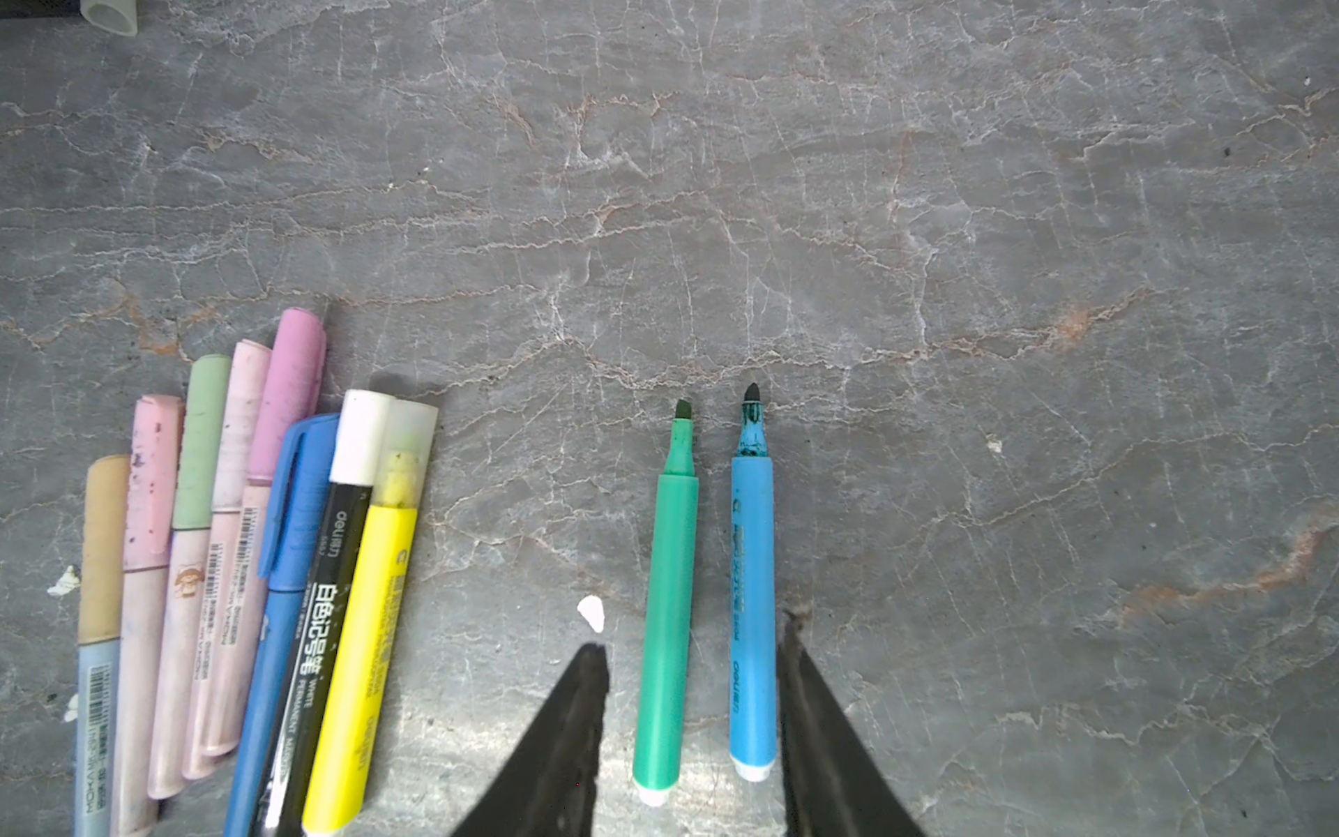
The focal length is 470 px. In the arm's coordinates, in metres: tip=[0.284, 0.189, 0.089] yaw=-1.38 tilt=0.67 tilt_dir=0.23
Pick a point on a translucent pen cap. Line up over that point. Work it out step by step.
Translucent pen cap: at (411, 423)
Spot straight below the gripper: (686, 605)
Gap right in the image ~ -0.098 m
Gap up in the image ~ 0.059 m
Image right, in the arm's axes = (cos(yaw), sin(yaw)) = (cos(-1.38), sin(-1.38)) = (0.190, -0.982)
Image up, in the arm's axes = (-sin(yaw), cos(yaw)) = (0.982, 0.190)
Move = gap right * image right + gap up * image up = -0.098 * (0.190, -0.982) + 0.059 * (0.982, 0.190) = (0.039, 0.107) m
New position = tip + move = (0.284, 0.189) + (0.039, 0.107) = (0.323, 0.296) m
Distance to move = sqrt(0.039**2 + 0.107**2) = 0.114 m
Lined up before moving (within 0.02 m)? 0.114 >= 0.02, so no
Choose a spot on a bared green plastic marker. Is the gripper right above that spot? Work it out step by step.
Bared green plastic marker: at (676, 492)
Spot straight below the gripper: (686, 605)
Gap right in the image ~ -0.002 m
Gap up in the image ~ 0.035 m
Image right, in the arm's axes = (cos(yaw), sin(yaw)) = (cos(-1.38), sin(-1.38)) = (0.190, -0.982)
Image up, in the arm's axes = (-sin(yaw), cos(yaw)) = (0.982, 0.190)
Move = gap right * image right + gap up * image up = -0.002 * (0.190, -0.982) + 0.035 * (0.982, 0.190) = (0.034, 0.009) m
New position = tip + move = (0.284, 0.189) + (0.034, 0.009) = (0.318, 0.198) m
Distance to move = sqrt(0.034**2 + 0.009**2) = 0.035 m
Lined up (within 0.02 m)? 0.035 >= 0.02, so no
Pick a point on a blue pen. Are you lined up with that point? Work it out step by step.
Blue pen: at (750, 469)
Spot straight below the gripper: (686, 605)
Gap right in the image ~ 0.023 m
Gap up in the image ~ 0.042 m
Image right, in the arm's axes = (cos(yaw), sin(yaw)) = (cos(-1.38), sin(-1.38)) = (0.190, -0.982)
Image up, in the arm's axes = (-sin(yaw), cos(yaw)) = (0.982, 0.190)
Move = gap right * image right + gap up * image up = 0.023 * (0.190, -0.982) + 0.042 * (0.982, 0.190) = (0.046, -0.015) m
New position = tip + move = (0.284, 0.189) + (0.046, -0.015) = (0.330, 0.174) m
Distance to move = sqrt(0.046**2 + (-0.015)**2) = 0.048 m
Lined up (within 0.02 m)? 0.048 >= 0.02, so no
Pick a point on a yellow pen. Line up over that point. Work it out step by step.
Yellow pen: at (341, 762)
Spot straight below the gripper: (686, 605)
Gap right in the image ~ -0.109 m
Gap up in the image ~ -0.043 m
Image right, in the arm's axes = (cos(yaw), sin(yaw)) = (cos(-1.38), sin(-1.38)) = (0.190, -0.982)
Image up, in the arm's axes = (-sin(yaw), cos(yaw)) = (0.982, 0.190)
Move = gap right * image right + gap up * image up = -0.109 * (0.190, -0.982) + (-0.043) * (0.982, 0.190) = (-0.063, 0.099) m
New position = tip + move = (0.284, 0.189) + (-0.063, 0.099) = (0.221, 0.288) m
Distance to move = sqrt((-0.063)**2 + 0.099**2) = 0.117 m
Lined up before moving (within 0.02 m)? 0.117 >= 0.02, so no
